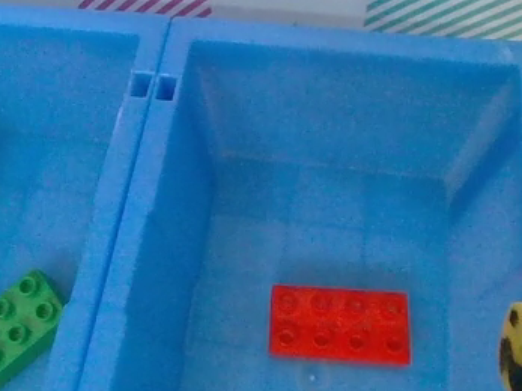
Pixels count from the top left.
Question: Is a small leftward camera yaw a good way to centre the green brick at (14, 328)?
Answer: yes

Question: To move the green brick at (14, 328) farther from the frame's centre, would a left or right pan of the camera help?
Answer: right

